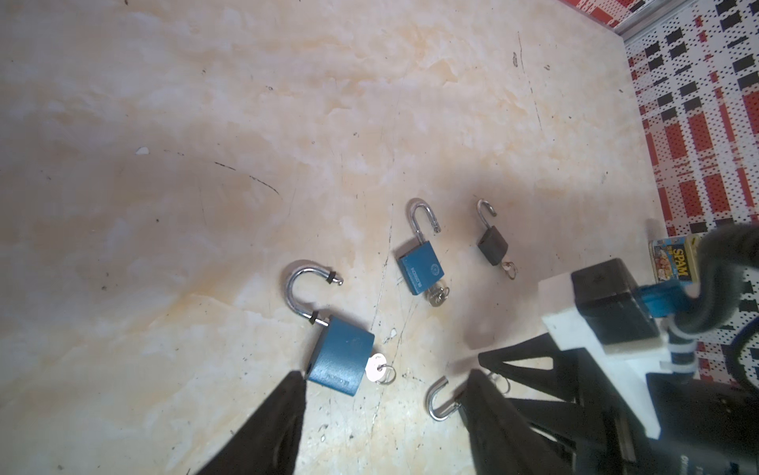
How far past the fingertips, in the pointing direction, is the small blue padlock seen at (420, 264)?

143 millimeters

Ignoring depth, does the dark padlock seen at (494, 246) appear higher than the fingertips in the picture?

yep

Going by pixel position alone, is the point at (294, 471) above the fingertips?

nope

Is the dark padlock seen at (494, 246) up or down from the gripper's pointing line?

down

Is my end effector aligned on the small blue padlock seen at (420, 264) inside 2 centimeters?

nope

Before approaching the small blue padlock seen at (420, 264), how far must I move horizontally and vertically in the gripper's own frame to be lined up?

right 35 millimeters / down 43 millimeters

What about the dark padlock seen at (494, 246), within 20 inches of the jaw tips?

yep

